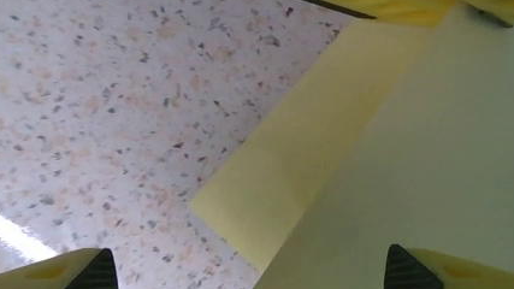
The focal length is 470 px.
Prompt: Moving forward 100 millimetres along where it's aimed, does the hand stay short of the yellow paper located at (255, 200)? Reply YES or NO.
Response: NO

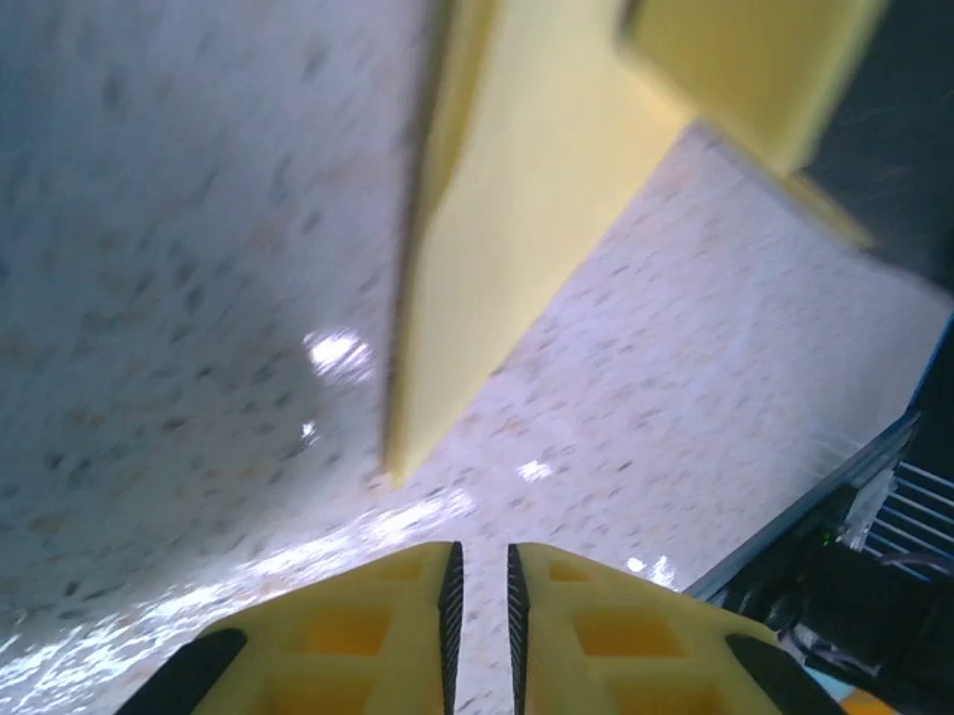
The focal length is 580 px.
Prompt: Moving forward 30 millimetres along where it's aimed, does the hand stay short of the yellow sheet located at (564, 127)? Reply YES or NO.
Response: YES

